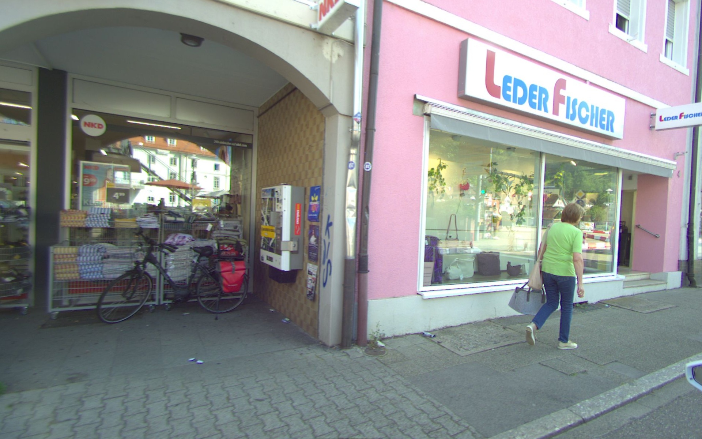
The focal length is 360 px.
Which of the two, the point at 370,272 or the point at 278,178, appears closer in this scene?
the point at 370,272

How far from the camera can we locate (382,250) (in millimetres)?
4275

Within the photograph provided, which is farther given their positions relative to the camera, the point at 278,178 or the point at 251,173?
the point at 251,173

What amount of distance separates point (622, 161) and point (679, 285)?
3.50 m

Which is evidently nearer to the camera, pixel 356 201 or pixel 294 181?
pixel 356 201

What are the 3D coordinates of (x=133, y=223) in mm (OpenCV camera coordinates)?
(-3238, 17, 5298)

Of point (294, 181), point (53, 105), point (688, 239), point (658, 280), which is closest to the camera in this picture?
point (294, 181)

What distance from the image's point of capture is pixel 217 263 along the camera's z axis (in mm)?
4777

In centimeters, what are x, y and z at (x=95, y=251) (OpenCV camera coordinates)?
(-343, 38, 478)

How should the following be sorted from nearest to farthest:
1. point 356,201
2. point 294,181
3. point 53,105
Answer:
point 356,201
point 294,181
point 53,105

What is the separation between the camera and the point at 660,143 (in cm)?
786

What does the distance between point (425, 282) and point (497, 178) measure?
6.74 ft

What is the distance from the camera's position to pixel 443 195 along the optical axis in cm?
604

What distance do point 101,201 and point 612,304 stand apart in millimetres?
8428

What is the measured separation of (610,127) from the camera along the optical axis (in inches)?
254

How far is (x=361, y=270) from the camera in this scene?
4.03 metres

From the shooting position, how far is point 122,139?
9.16m

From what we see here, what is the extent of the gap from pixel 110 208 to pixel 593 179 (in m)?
10.4

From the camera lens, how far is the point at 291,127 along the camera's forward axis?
4.82m

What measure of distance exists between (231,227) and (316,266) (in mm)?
2470

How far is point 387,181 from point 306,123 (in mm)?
1242

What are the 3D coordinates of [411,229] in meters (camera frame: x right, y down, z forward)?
(0.72, 0.09, 4.52)

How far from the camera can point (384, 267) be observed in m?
4.30
